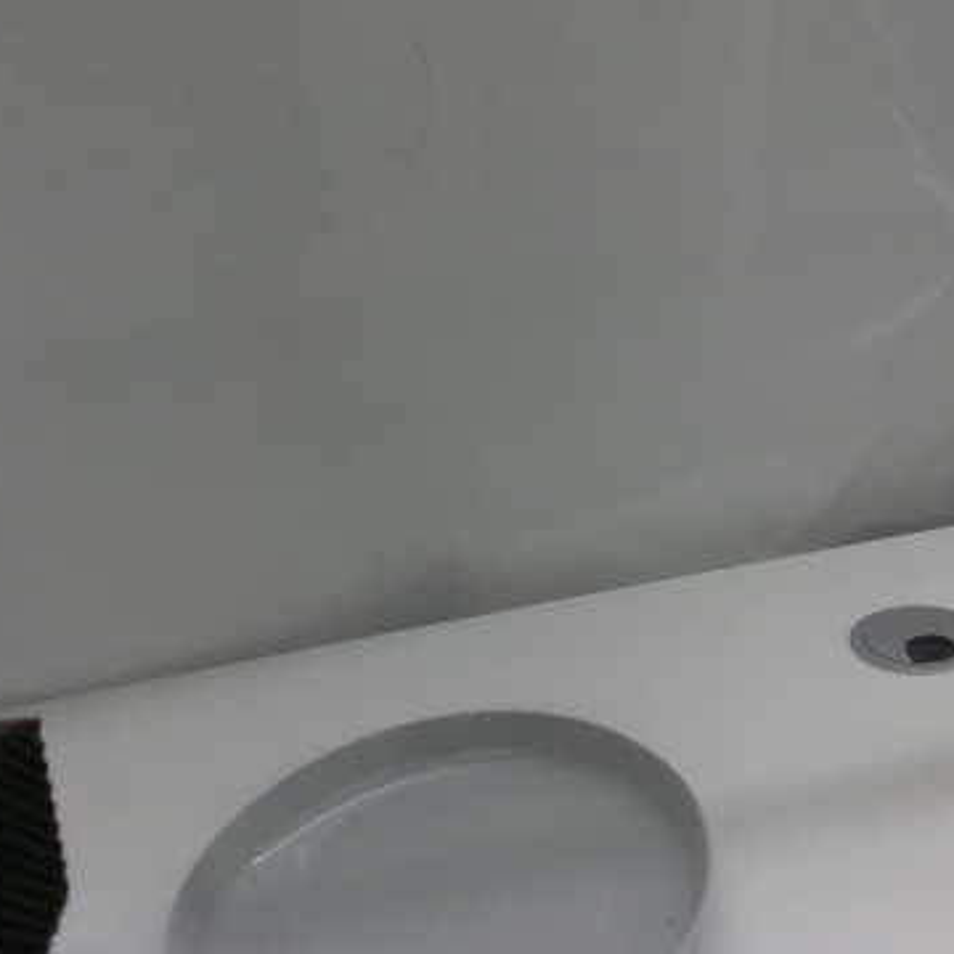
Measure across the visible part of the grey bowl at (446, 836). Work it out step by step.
Physical span ≈ 18.2 cm
Edge pixels: (221, 832), (706, 832)
Span in pixels = 706 - 221 = 485 px
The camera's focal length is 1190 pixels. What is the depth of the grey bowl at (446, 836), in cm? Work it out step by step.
Distance from the camera = focal length * physical span / span in pixels = 1190 * 18.2 / 485 = 44.7 cm
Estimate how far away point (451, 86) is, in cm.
54.6
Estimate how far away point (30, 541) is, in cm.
59.2
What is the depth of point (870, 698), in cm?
50.1
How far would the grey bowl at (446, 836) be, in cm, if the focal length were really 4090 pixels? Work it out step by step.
Distance from the camera = focal length * physical span / span in pixels = 4090 * 18.2 / 485 = 153.5 cm
